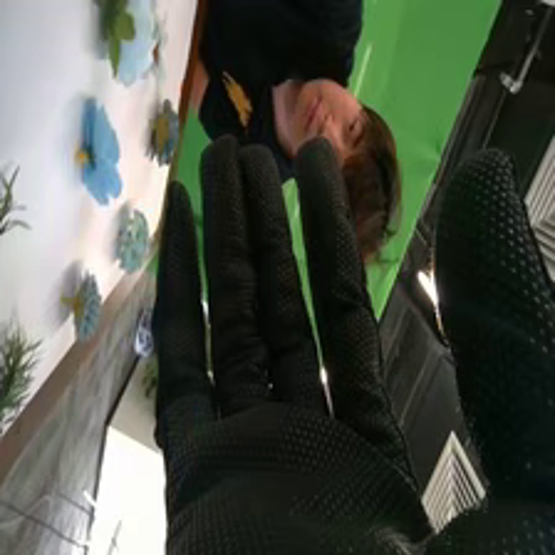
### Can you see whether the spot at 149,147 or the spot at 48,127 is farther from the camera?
the spot at 149,147

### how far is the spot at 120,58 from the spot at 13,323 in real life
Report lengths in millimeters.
132 mm

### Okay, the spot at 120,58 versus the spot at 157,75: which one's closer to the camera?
the spot at 120,58

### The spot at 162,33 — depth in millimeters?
309 mm

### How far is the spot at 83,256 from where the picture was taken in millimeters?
260 mm

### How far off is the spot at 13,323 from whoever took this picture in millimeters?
196 mm

